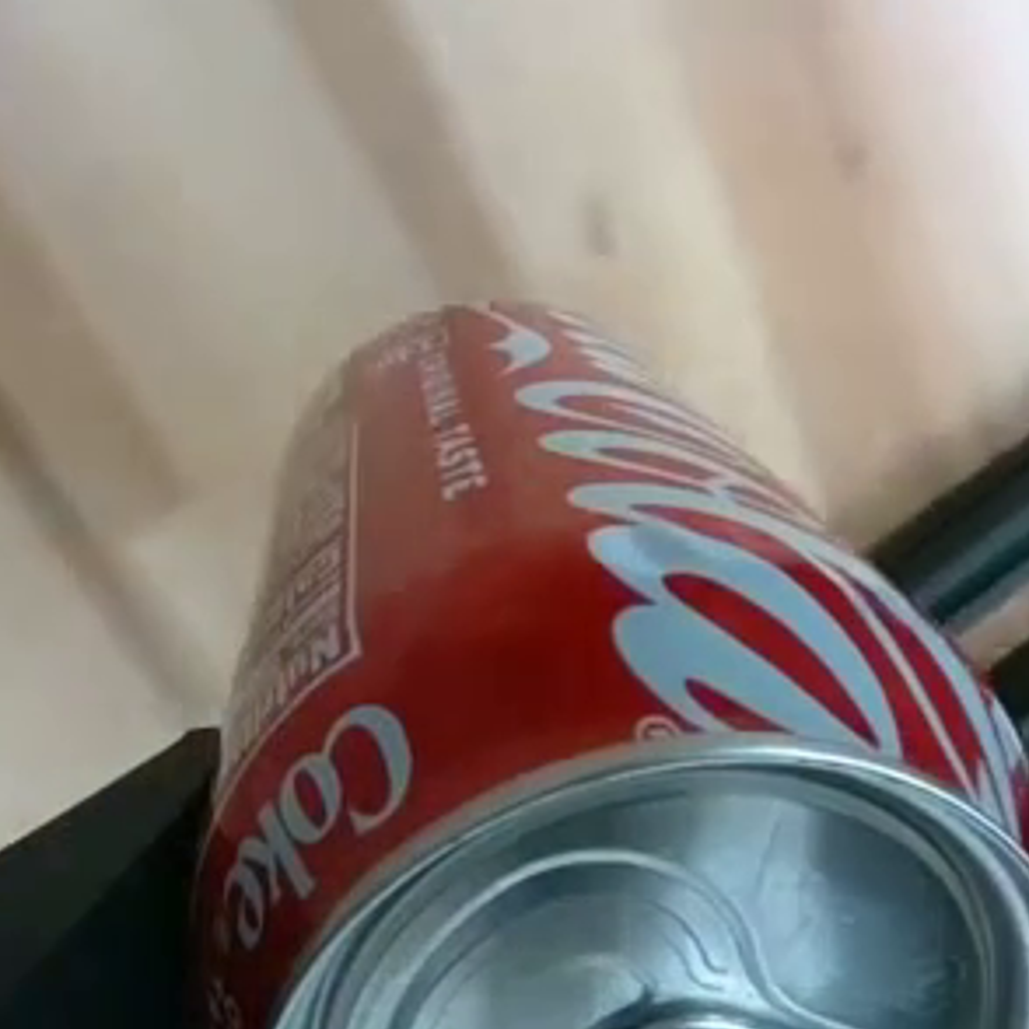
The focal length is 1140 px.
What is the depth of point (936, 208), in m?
0.244
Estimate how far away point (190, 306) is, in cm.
19.1
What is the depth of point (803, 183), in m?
0.230
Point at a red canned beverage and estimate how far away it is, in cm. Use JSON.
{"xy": [638, 957], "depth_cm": 7.4}
